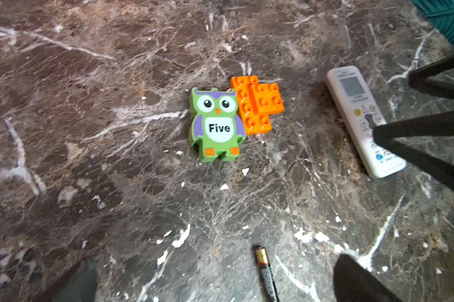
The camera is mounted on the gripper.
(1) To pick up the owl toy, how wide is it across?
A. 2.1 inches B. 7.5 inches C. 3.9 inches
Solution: A
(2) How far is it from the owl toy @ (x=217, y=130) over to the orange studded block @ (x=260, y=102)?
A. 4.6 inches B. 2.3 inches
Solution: B
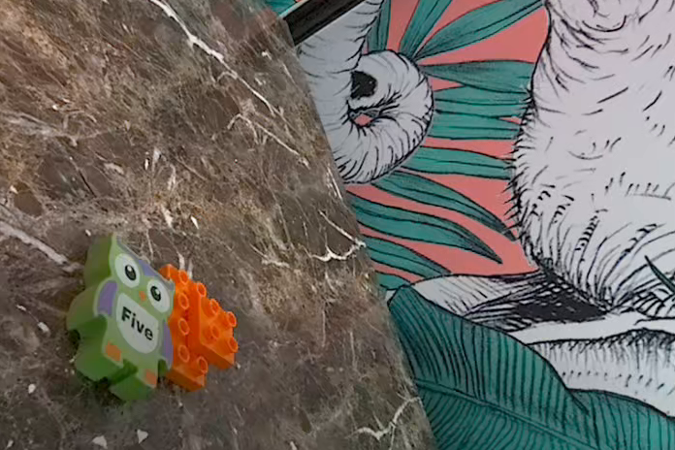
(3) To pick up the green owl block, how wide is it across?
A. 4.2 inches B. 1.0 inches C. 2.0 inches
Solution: C
